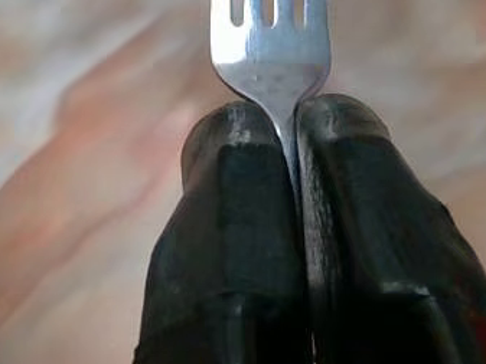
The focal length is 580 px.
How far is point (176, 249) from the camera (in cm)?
6.5
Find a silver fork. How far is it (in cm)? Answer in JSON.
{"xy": [274, 64], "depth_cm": 10.6}
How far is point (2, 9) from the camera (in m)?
0.226
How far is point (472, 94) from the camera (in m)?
0.217
